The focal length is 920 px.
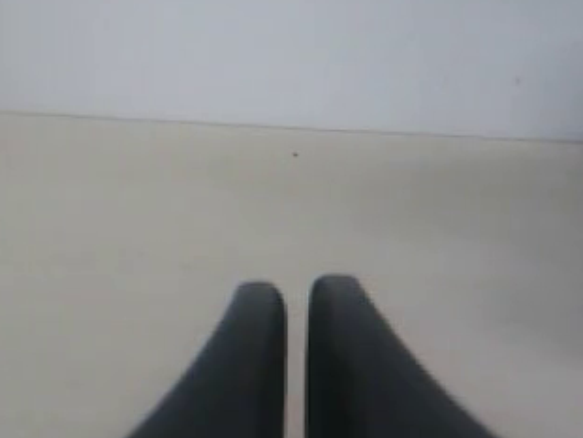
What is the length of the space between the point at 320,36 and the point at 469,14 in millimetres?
108

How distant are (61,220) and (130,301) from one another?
100mm

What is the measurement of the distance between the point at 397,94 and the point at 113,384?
0.34 metres

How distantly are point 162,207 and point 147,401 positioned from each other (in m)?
0.18

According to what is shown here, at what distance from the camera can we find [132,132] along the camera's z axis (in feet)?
2.25

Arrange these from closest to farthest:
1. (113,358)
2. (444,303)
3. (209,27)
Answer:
(113,358) → (444,303) → (209,27)

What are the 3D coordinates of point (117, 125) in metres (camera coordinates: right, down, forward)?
(-0.132, -0.071, 0.698)

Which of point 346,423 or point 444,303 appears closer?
point 346,423

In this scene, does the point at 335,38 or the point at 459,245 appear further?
the point at 335,38

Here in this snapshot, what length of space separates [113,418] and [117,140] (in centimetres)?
29.6

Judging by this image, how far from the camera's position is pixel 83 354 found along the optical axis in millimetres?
459

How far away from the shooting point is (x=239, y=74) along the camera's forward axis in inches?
26.93

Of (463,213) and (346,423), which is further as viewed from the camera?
(463,213)

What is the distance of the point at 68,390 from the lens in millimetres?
436

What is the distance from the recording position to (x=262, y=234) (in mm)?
560

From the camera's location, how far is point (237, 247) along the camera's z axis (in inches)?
21.51

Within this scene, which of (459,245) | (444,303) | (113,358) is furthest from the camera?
(459,245)

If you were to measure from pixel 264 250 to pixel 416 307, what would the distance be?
98 mm

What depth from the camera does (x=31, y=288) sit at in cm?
50.4

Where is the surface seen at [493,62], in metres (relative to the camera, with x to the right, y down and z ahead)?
(0.148, -0.114, 0.671)

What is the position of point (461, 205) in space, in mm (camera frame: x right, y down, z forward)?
(111, -9, 604)

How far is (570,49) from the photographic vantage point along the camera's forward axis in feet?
2.18

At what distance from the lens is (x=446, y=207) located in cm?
60.0
